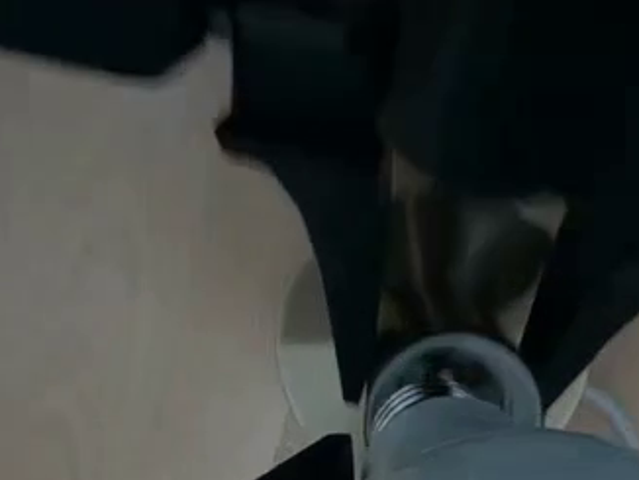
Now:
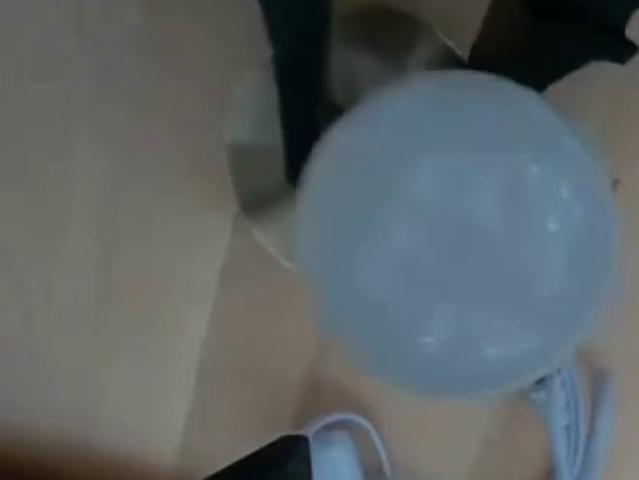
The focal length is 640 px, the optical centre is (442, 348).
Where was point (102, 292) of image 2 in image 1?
[143, 475]
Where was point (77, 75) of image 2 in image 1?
[133, 258]
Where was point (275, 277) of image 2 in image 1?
hidden
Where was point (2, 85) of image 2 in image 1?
[62, 268]
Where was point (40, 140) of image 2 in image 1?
[93, 321]
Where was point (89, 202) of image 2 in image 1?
[136, 383]
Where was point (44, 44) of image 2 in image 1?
[104, 228]
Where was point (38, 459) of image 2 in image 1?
out of view
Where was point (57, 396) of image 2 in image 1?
out of view
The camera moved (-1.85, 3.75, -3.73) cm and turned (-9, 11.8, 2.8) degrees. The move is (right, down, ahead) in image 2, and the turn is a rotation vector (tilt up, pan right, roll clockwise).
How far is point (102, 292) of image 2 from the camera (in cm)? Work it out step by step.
Match in image 1: (143, 475)
Lens distortion: small
With the camera's turn undone = (143, 475) rotated by (9, -11.8, -2.8) degrees = (-23, 401)
Shift in x = -23 - 102 = -125 px
Pixels from centre = -23 - 442 = -465 px
Depth = (focal length * move right - pixels from centre * move ahead) / shift = (640 * (-1.85) - (-465) * (-3.73)) / (-125) = (-1184 - 1734.45) / (-125) = -2918.45 / (-125) = 23.3 cm
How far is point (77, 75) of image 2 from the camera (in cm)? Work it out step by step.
Match in image 1: (133, 258)
Lens distortion: small
With the camera's turn undone = (133, 258) rotated by (9, -11.8, -2.8) degrees = (-74, 153)
Shift in x = -74 - 77 = -151 px
Pixels from centre = -74 - 442 = -516 px
Depth = (focal length * move right - pixels from centre * move ahead) / shift = (640 * (-1.85) - (-516) * (-3.73)) / (-151) = (-1184 - 1924.68) / (-151) = -3108.68 / (-151) = 20.6 cm
